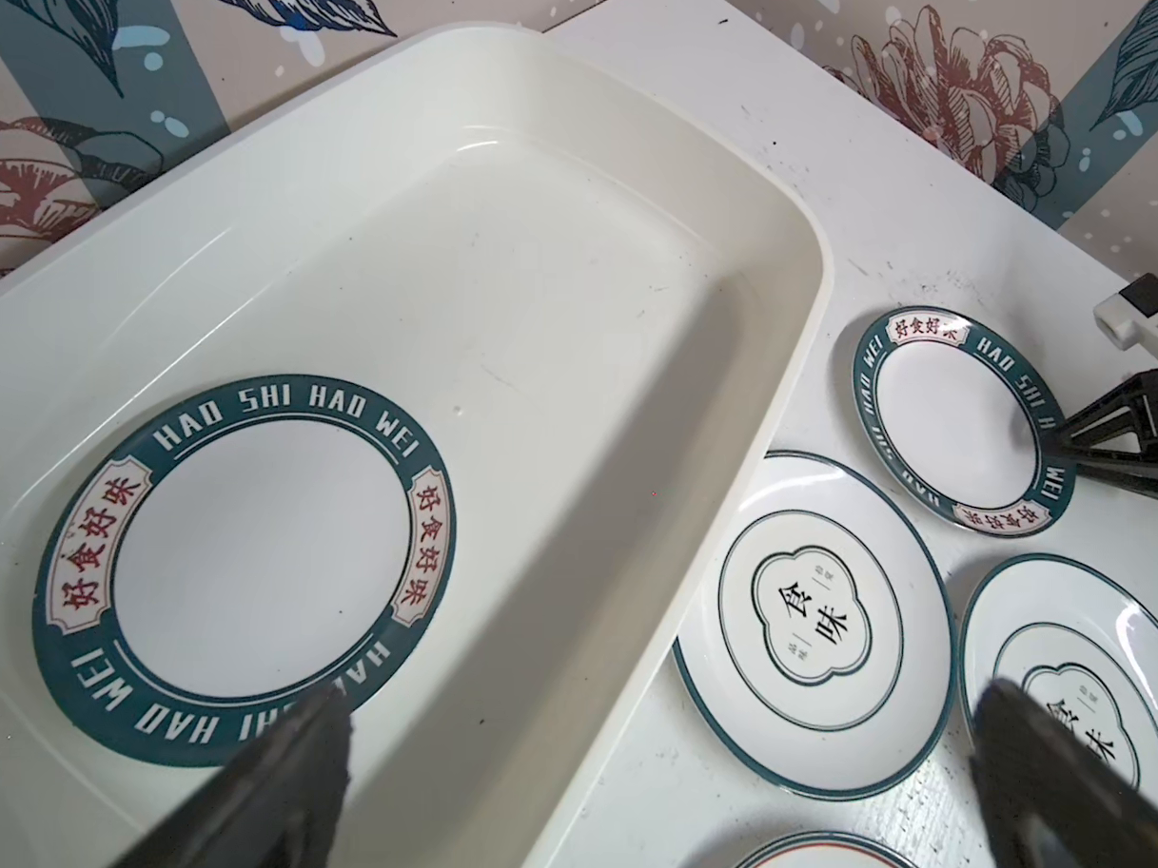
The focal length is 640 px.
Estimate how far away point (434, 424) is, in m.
0.389
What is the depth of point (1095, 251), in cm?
71.0
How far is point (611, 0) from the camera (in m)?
0.673
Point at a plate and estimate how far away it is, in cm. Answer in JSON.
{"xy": [813, 639], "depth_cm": 38.0}
